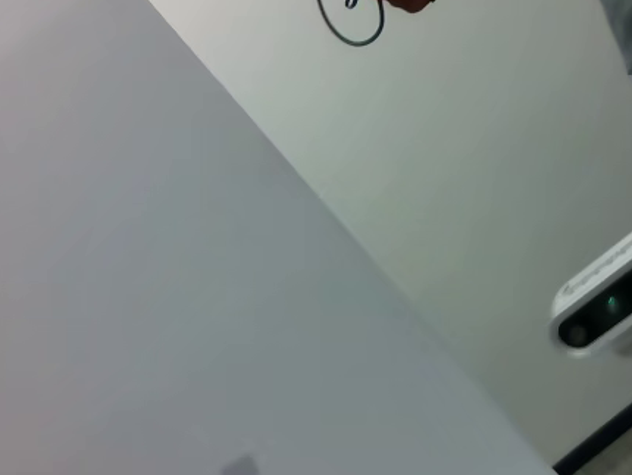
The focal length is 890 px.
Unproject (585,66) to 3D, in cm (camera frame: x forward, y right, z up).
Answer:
(242.7, 72.3, 45.8)

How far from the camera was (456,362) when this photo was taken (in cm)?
77.8

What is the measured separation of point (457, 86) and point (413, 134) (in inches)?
6.84

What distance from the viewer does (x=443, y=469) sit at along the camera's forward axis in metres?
0.78

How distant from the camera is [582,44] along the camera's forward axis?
95.41 inches

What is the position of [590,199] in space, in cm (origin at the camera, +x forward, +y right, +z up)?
(248.3, 75.4, 10.5)

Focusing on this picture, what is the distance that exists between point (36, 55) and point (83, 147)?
0.09m

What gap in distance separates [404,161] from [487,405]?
1692 millimetres

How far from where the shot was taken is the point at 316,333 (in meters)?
0.78

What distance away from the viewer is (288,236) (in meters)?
0.78

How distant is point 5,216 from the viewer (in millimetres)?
770

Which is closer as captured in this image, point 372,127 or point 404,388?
point 404,388

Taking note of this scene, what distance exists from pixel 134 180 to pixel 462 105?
1761mm

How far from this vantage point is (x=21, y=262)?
0.77m

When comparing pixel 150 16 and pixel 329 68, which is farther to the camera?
pixel 329 68

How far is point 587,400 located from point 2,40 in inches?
91.22

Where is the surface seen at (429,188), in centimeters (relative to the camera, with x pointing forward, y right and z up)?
(244.5, 31.1, 13.3)

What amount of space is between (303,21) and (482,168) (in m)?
0.62

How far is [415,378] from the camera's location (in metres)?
0.78

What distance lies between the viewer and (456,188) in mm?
2451

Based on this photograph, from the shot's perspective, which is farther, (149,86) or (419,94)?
(419,94)
